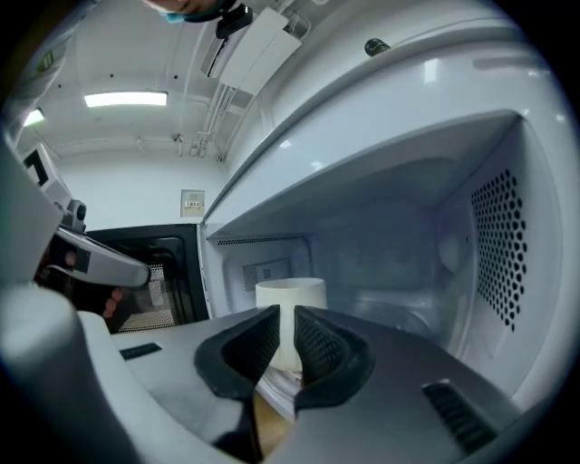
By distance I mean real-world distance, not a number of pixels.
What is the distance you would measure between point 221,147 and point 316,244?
3.050m

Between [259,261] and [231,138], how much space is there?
2793 mm

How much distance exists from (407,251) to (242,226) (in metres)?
0.276

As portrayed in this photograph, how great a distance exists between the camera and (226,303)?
20.0cm

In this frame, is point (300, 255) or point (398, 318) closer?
point (398, 318)

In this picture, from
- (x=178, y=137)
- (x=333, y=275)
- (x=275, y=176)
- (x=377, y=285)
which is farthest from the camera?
(x=178, y=137)

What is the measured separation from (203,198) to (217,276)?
276.8cm

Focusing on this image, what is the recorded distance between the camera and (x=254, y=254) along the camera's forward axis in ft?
0.903

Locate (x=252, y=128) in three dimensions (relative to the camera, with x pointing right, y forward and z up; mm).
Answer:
(-558, 1671, 1573)

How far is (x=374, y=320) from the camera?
18.3 cm

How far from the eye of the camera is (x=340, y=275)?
0.318 metres

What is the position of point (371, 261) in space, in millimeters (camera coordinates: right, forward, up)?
(172, 265, -56)

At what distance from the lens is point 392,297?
0.705 ft

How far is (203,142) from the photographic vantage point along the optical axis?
6.664ft

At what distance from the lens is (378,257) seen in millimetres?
253

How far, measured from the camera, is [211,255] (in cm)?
19.7

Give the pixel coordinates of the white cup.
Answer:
(290, 294)

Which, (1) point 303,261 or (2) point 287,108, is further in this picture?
(2) point 287,108
